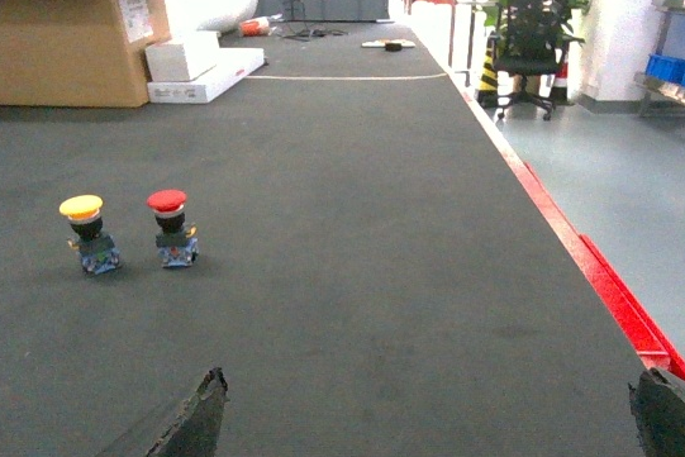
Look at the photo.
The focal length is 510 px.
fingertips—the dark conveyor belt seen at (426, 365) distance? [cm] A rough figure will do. 33 centimeters
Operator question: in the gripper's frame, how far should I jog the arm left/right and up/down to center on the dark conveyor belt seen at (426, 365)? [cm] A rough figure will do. right 3 centimeters / down 21 centimeters
